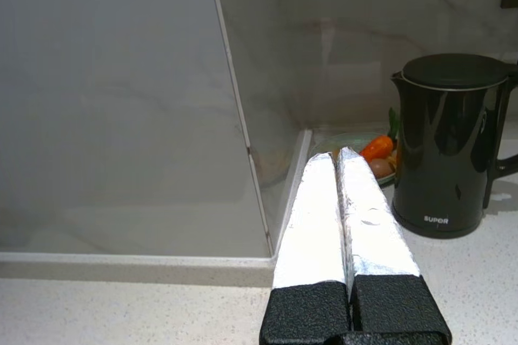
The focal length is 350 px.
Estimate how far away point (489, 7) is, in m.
0.627
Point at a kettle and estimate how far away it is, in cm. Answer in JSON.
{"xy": [455, 87], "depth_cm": 41.2}
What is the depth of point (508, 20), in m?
0.636
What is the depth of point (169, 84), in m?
0.349
